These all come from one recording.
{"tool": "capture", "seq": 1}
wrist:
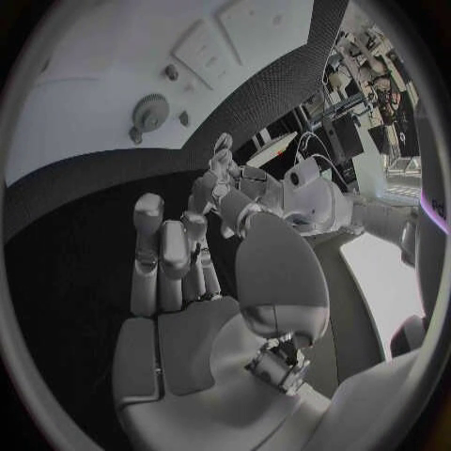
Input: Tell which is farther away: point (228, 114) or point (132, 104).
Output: point (228, 114)
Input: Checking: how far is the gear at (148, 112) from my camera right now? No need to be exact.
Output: 6 inches
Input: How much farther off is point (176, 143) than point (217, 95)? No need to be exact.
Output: 3 inches
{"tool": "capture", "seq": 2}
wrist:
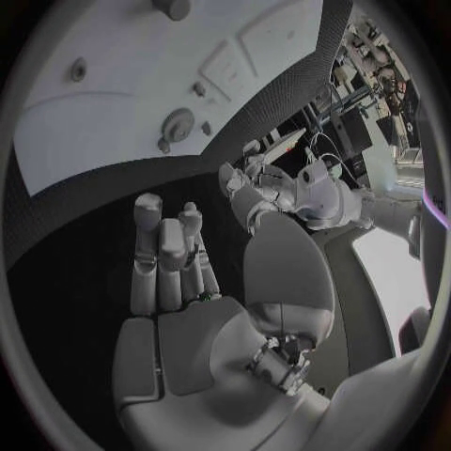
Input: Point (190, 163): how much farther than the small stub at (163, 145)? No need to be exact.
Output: 7 inches
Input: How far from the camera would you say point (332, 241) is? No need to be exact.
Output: 71 inches
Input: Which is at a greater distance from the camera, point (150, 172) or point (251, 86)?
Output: point (150, 172)
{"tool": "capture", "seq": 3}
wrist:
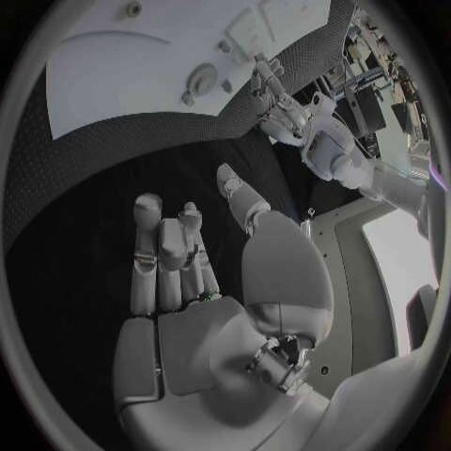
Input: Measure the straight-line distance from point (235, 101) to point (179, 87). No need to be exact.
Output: 9 inches
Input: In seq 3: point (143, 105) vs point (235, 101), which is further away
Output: point (235, 101)
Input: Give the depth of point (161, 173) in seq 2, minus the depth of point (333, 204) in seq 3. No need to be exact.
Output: -70 inches
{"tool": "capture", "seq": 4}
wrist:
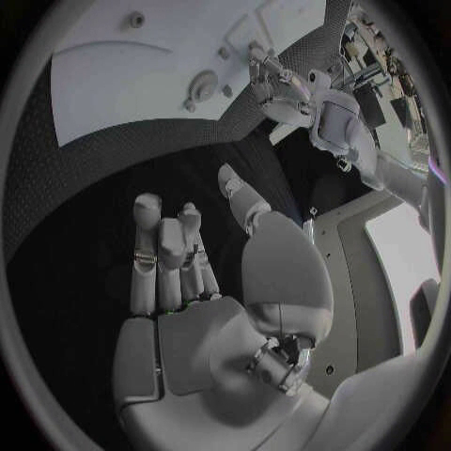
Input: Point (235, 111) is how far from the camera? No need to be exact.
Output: 15 inches
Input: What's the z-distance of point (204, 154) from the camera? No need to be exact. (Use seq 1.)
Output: 19 inches
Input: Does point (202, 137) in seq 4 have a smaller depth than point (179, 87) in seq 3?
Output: no
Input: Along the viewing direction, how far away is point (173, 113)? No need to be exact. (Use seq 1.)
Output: 8 inches
